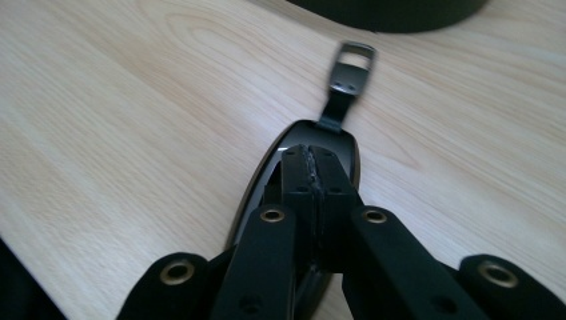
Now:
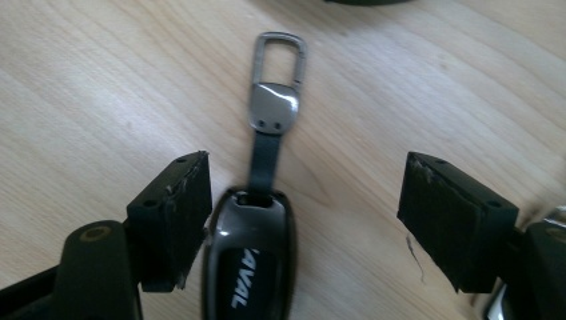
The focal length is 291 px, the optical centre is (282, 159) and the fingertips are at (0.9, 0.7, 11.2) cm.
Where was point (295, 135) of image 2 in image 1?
[369, 109]
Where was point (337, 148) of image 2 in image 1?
[410, 119]
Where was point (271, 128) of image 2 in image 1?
[346, 89]
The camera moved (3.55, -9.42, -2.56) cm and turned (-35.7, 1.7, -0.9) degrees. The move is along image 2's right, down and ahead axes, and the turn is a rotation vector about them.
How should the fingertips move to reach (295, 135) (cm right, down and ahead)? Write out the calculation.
Match in image 1: (369, 109)
Lens distortion: small
With the camera's turn undone = (369, 109) rotated by (35.7, -1.7, 0.9) degrees = (395, -132)
Shift in y = -132 - 135 = -267 px
Pixels from centre = -132 - 159 = -291 px
Depth = (focal length · move down - pixels from centre · move ahead) / shift = (291 · (-9.42) - (-291) · (-2.56)) / (-267) = (-2741.22 - 744.96) / (-267) = -3486.18 / (-267) = 13.1 cm
Right of the camera = (x - centre x) · depth / focal length = (295 - 282) · 13.1 / 291 = 0.6 cm
Down from the camera = (y - centre y) · depth / focal length = (135 - 159) · 13.1 / 291 = -1.1 cm
Offset = (right, down, depth) - fingertips = (0.6, -1.1, 13.1) - (0.9, 0.7, 11.2) = (-0.3, -1.8, 1.9) cm
Between the fingers? no
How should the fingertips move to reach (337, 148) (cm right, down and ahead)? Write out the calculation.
Match in image 1: (410, 119)
Lens distortion: small
With the camera's turn undone = (410, 119) rotated by (35.7, -1.7, 0.9) degrees = (446, -111)
Shift in y = -111 - 148 = -259 px
Pixels from centre = -111 - 159 = -270 px
Depth = (focal length · move down - pixels from centre · move ahead) / shift = (291 · (-9.42) - (-270) · (-2.56)) / (-259) = (-2741.22 - 691.2) / (-259) = -3432.42 / (-259) = 13.3 cm
Right of the camera = (x - centre x) · depth / focal length = (337 - 282) · 13.3 / 291 = 2.5 cm
Down from the camera = (y - centre y) · depth / focal length = (148 - 159) · 13.3 / 291 = -0.5 cm
Offset = (right, down, depth) - fingertips = (2.5, -0.5, 13.3) - (0.9, 0.7, 11.2) = (1.6, -1.2, 2.1) cm
Between the fingers? no
